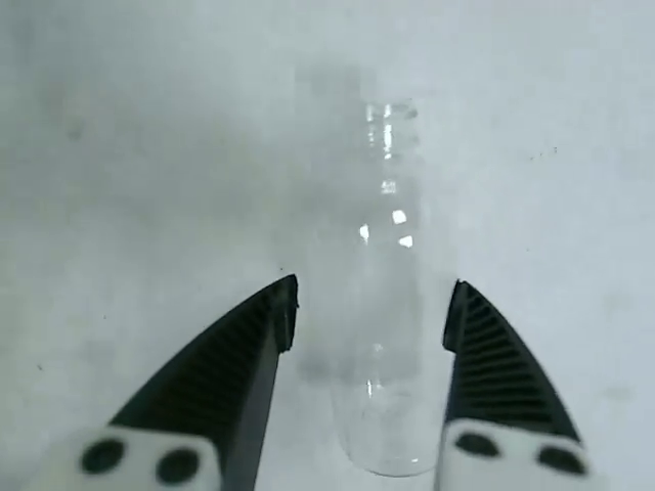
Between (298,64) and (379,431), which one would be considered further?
(379,431)

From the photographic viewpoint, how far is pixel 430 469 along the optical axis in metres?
0.190

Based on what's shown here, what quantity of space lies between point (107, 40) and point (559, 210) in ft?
0.470

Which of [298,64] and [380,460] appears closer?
[298,64]

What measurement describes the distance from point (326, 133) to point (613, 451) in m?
0.167

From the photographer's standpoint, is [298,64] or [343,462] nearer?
[298,64]

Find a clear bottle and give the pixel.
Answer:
(389, 277)

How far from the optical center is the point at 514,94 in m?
0.132

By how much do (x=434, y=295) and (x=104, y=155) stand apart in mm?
116

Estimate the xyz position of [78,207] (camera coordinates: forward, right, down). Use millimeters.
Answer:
(152, -85, -13)

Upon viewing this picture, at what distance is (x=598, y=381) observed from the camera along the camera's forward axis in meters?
0.169

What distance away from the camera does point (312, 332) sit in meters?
0.167

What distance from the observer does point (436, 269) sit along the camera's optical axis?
15.4 cm

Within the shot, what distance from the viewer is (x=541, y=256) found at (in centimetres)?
15.0

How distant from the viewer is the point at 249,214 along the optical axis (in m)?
0.150

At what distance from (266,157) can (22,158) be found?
78mm

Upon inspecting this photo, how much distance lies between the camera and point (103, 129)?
0.141 meters

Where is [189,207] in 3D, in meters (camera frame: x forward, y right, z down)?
(0.150, -0.048, -0.013)
